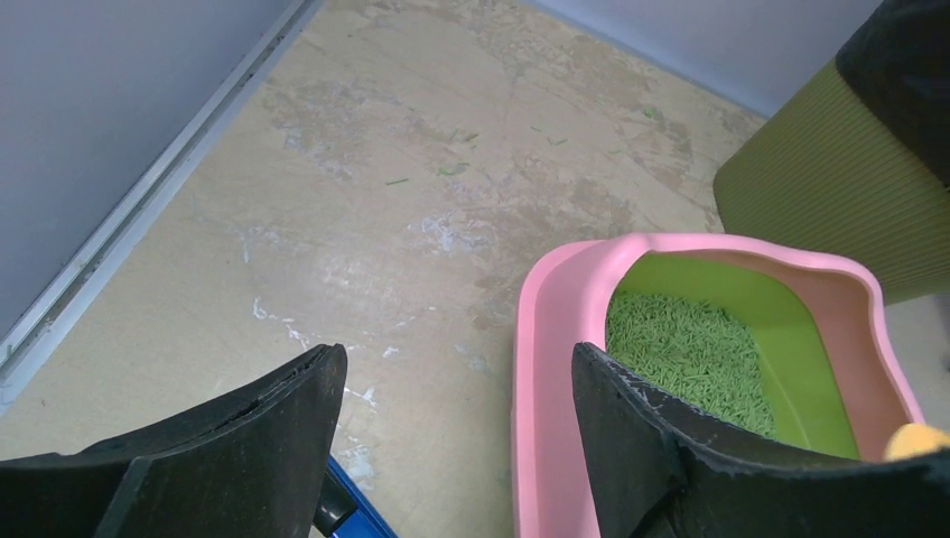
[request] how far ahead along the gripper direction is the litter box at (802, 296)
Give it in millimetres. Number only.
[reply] 164
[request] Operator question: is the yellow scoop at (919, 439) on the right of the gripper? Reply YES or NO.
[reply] YES
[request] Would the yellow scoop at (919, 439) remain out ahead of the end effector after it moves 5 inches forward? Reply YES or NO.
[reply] NO
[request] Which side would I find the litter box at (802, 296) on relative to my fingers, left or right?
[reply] right
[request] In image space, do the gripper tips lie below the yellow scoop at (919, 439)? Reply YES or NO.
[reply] NO
